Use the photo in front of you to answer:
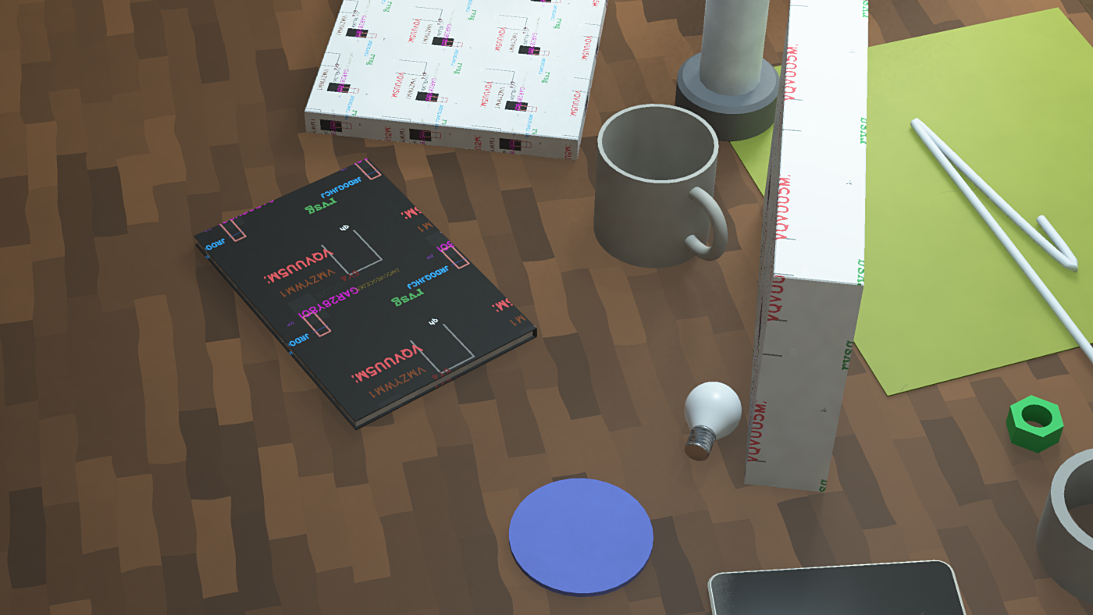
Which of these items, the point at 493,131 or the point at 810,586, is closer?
the point at 810,586

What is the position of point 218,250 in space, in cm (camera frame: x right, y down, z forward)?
(-23.6, -4.1, 141.3)

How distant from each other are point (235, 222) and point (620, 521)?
0.384m

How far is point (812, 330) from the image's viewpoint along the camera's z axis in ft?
3.843

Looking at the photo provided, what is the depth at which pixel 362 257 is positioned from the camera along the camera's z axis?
1.410m

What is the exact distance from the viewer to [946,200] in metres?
1.476

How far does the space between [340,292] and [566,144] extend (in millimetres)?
223

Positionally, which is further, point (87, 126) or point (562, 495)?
point (87, 126)

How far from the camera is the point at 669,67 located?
158.4 cm

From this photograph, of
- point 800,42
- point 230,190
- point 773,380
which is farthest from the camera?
point 230,190

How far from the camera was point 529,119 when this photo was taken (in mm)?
1501

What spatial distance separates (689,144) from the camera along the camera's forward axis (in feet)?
4.704

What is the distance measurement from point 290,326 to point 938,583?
472 mm

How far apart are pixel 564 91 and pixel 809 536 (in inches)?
17.46

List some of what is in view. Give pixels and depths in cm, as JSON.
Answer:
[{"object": "box", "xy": [809, 246], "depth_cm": 116.1}, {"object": "mug", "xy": [652, 207], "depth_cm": 137.9}]

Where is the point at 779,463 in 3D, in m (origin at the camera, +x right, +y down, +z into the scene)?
(0.150, 0.101, 1.261)

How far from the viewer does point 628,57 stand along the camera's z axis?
1.592m

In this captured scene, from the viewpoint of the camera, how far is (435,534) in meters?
1.249
